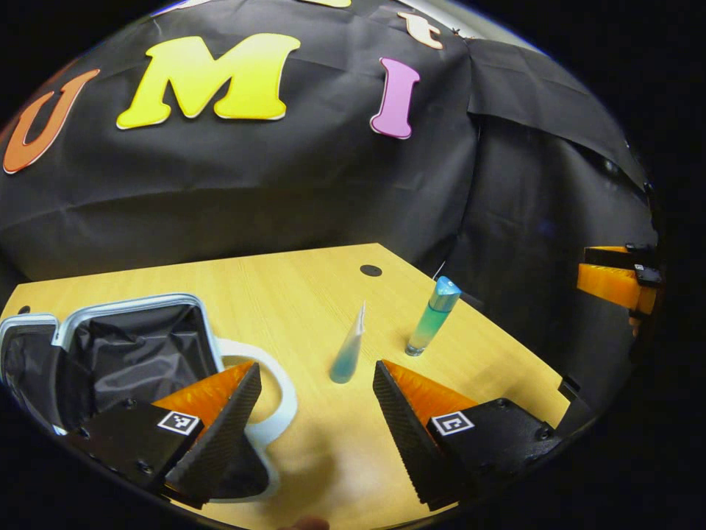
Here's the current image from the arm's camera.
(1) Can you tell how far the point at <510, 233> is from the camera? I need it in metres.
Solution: Maybe 0.727 m.
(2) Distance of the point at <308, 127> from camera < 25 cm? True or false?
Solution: false
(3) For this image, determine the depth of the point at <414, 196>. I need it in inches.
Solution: That's 26.2 in.
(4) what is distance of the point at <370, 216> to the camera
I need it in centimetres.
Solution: I'd estimate 64.1 cm.
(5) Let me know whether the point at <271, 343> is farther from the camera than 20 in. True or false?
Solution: false
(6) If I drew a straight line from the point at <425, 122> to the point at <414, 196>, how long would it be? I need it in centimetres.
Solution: Somewhere around 27.2 cm.
